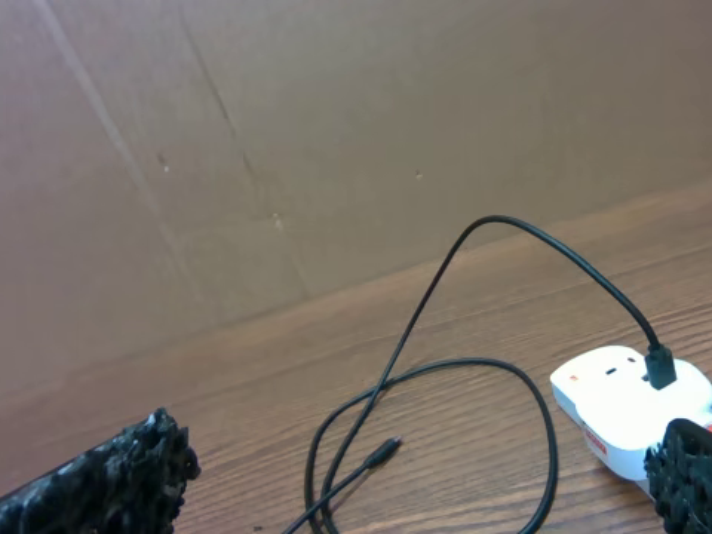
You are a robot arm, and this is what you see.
[request] With 12 inches more along my pointing direction, would I still be short of the strip at [626, 413]? True or false?
[reply] False
[request] What left-right shift would put the TCP in line with the strip at [626, 413]? Measure in inches. Roughly is fine. Answer in a sentence.
[reply] The horizontal offset in the image from the tool tip to the strip at [626, 413] is 4 inches right.
